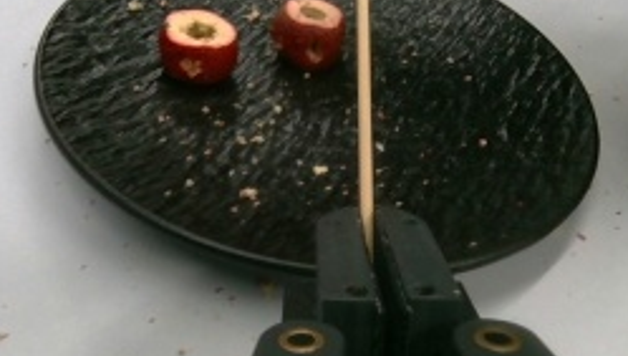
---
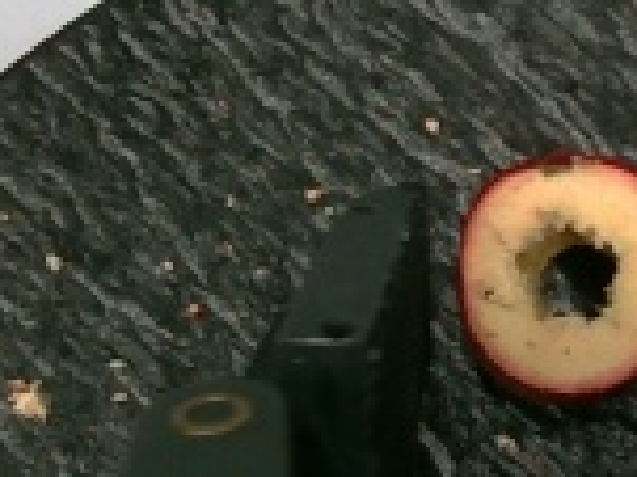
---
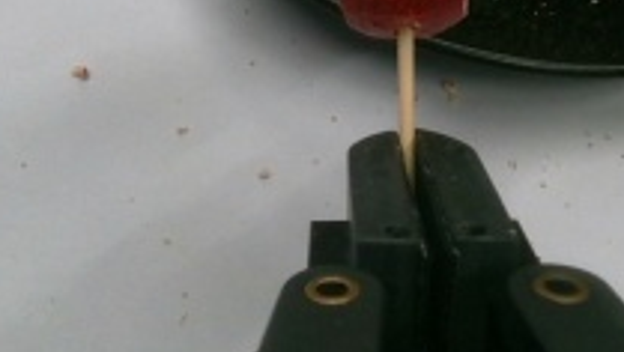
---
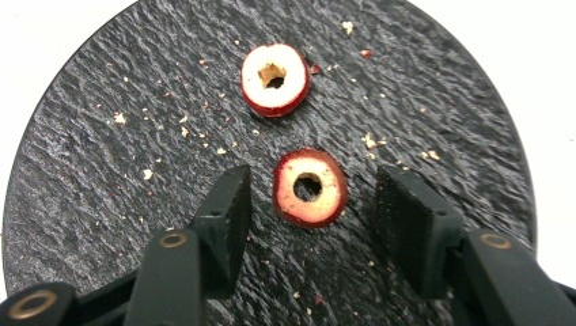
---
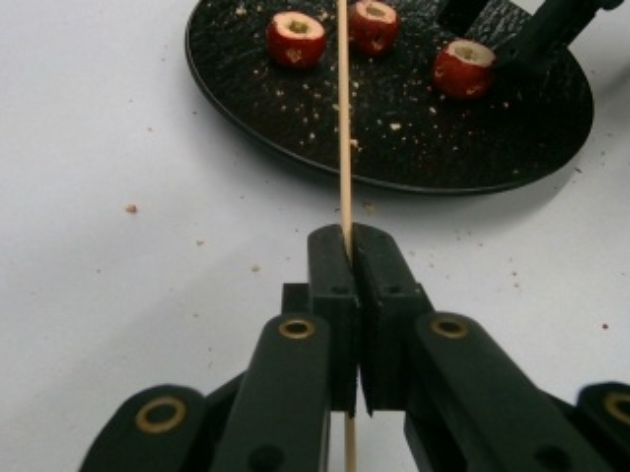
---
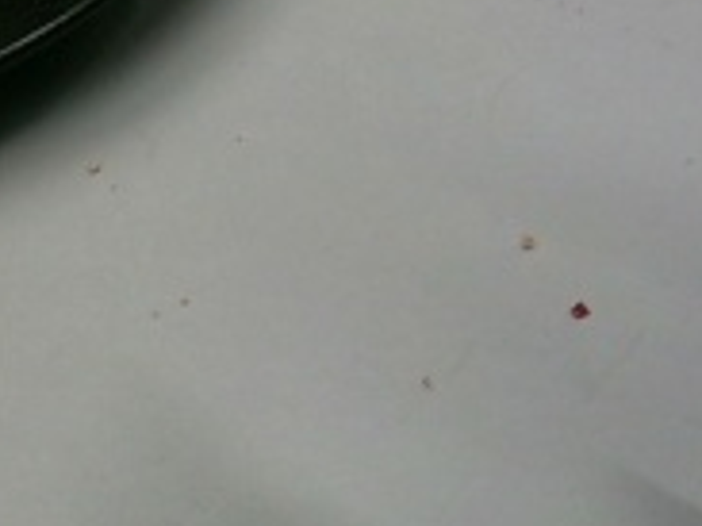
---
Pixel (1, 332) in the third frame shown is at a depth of 5.3 inches.
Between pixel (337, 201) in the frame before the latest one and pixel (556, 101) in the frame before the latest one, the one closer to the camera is pixel (337, 201) in the frame before the latest one.
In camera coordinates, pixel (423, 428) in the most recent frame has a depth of 4.8 inches.
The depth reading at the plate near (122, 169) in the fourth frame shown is 5.3 inches.
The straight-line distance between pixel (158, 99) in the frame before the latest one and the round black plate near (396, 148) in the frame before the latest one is 4.7 inches.
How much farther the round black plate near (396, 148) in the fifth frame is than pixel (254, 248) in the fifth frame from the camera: 1.0 inches.
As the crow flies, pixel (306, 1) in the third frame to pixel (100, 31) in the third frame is 2.3 inches.
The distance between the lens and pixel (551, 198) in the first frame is 7.0 inches.
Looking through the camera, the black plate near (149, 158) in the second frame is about 5.2 inches away.
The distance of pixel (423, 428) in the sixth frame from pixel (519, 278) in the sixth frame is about 1.2 inches.
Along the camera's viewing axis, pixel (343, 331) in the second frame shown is 2.9 inches out.
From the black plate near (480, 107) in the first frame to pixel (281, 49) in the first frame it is 3.3 inches.
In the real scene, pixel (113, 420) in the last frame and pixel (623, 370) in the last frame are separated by 3.1 inches, point to point.
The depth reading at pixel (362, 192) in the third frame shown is 3.5 inches.
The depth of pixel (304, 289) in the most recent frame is 5.6 inches.
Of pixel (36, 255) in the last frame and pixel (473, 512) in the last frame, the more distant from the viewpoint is pixel (36, 255) in the last frame.
